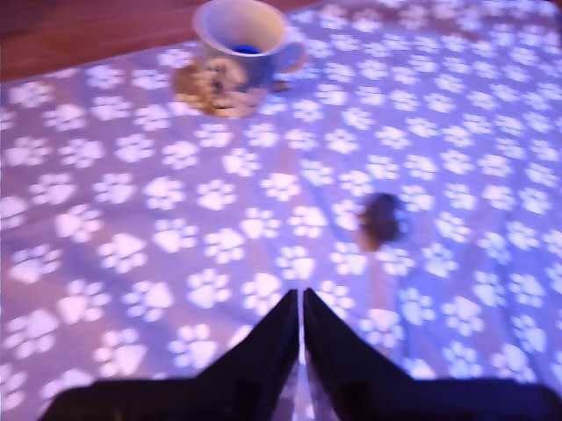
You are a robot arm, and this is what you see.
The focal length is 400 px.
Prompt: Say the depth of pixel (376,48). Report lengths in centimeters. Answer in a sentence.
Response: In camera coordinates, pixel (376,48) has a depth of 50.1 cm.

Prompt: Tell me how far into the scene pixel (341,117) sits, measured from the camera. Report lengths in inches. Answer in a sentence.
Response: Measured from the camera, pixel (341,117) is 16.9 in away.

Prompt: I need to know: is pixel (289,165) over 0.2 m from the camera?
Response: Yep

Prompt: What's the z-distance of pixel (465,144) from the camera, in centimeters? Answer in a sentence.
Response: Seen from the camera, pixel (465,144) lies at a depth of 44.1 cm.

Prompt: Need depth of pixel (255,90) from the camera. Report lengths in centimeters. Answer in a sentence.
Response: From the viewpoint of this photo, pixel (255,90) is 37.8 cm away.

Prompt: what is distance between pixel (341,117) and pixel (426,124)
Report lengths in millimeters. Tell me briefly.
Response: Straight-line distance, pixel (341,117) to pixel (426,124): 99 mm.

